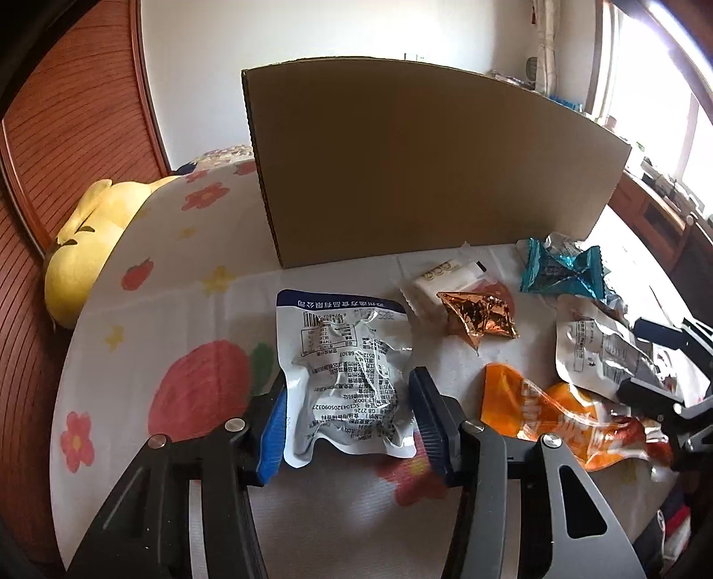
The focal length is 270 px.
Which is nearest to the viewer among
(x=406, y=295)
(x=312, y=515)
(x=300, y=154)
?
(x=312, y=515)

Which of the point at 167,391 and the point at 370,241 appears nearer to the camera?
the point at 167,391

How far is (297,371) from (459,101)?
0.444ft

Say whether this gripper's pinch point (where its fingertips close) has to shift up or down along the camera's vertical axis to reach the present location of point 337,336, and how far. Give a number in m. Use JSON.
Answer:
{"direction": "up", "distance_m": 0.020}

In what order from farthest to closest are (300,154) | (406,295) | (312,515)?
(406,295) → (300,154) → (312,515)

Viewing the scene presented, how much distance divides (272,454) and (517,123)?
0.177 meters

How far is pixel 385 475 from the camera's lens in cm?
9.3

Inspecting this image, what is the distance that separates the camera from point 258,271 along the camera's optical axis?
0.161 meters

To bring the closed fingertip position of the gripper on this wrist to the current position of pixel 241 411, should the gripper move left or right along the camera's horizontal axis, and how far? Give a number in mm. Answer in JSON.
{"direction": "left", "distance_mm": 51}

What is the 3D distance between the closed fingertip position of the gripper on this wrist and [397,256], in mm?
77

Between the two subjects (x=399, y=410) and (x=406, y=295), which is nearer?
(x=399, y=410)

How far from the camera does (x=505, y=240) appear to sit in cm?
17.5

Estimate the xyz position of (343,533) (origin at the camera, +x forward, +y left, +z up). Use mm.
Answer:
(78, 5, -90)

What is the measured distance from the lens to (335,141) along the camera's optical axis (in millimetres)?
102

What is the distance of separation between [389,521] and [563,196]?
220 mm

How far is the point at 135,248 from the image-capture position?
18.3cm

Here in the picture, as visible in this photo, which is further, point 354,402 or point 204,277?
point 204,277

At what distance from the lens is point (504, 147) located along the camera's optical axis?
0.370 feet

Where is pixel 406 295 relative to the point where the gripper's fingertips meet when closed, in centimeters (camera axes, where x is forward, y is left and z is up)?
(1.6, -2.7, 3.8)

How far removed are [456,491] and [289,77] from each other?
0.174 m

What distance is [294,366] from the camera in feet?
0.350

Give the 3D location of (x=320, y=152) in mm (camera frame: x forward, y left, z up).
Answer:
(104, 16, 64)

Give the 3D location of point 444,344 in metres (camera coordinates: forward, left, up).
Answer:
(0.131, -0.043, -0.021)

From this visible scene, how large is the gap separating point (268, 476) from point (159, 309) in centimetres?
13.6

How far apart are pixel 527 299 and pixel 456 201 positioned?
3.03 inches

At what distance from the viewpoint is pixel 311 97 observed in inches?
3.27

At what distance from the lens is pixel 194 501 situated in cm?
7.9
